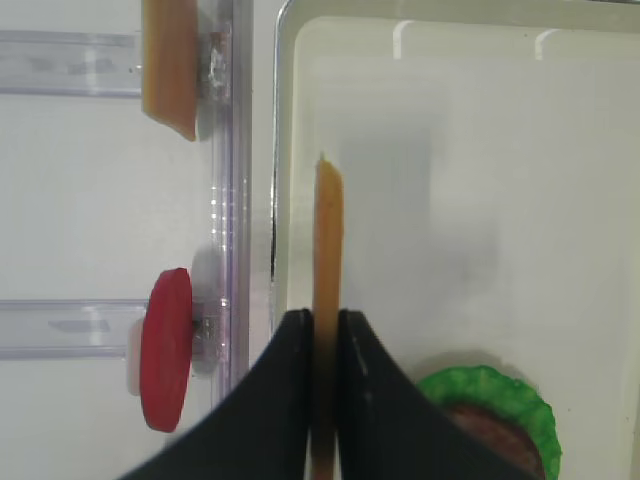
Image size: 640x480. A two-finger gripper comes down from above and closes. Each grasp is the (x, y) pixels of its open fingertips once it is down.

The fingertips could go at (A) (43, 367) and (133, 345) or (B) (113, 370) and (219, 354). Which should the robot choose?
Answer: B

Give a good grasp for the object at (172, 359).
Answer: [[133, 347], [200, 344]]

